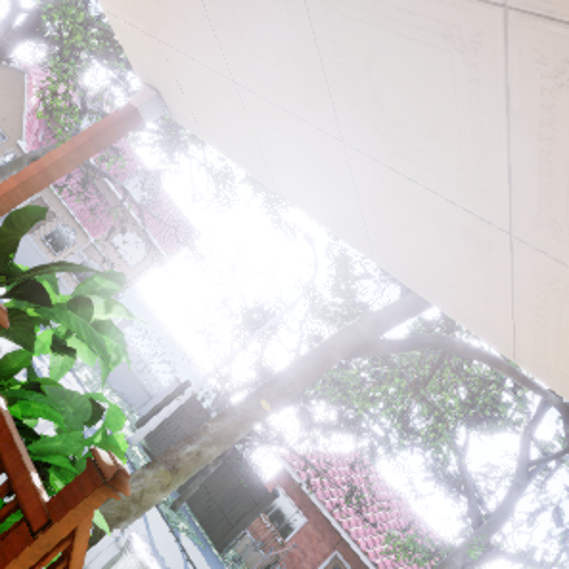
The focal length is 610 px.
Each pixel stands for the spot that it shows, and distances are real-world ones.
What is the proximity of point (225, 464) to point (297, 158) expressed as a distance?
68.3 ft

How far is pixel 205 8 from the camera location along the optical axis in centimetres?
322

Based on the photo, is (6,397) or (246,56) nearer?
(246,56)

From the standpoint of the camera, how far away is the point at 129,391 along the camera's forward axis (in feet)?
95.2

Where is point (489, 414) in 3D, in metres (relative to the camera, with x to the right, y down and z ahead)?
(5.24, 3.18, 16.15)

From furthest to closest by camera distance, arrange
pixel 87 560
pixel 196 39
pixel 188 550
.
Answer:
pixel 188 550 > pixel 87 560 > pixel 196 39

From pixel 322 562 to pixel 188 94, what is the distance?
2458 centimetres

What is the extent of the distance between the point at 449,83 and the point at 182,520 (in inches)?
781

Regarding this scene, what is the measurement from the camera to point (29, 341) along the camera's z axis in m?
3.00

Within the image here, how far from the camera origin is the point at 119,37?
4.95m

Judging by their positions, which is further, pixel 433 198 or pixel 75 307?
pixel 75 307

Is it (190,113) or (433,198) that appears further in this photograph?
(190,113)

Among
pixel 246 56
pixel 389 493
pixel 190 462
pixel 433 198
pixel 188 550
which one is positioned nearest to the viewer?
pixel 433 198

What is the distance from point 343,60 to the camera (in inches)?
97.6

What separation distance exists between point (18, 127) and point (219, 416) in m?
28.0

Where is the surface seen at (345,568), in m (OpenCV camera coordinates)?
(2.41, 10.63, 25.49)

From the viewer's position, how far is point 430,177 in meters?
2.57

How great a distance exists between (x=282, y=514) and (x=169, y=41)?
25.8 metres

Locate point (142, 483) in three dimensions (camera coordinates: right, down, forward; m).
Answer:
(-2.03, 2.78, 9.45)

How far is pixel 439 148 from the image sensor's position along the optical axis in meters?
2.37

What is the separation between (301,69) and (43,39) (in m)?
14.8

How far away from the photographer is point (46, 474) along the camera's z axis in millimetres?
3969

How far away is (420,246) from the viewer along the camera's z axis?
310 centimetres
